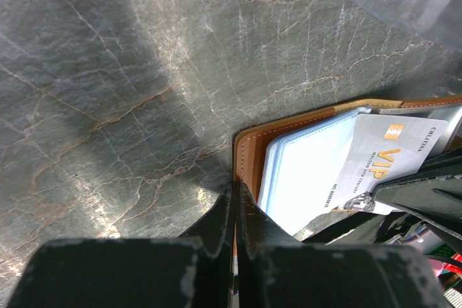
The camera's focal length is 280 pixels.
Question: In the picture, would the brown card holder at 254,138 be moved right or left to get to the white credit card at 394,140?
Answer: Right.

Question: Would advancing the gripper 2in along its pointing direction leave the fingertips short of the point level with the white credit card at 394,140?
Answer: No.

